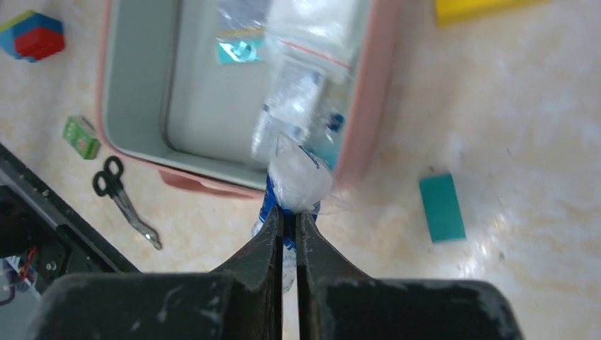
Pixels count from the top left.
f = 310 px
- Would the teal card located at (x=441, y=207) make it through a 0.014 m-wide passage?
- No
- From the image, estimate how long the teal card located at (x=441, y=207) really is. Roughly is fine.
- 0.05 m
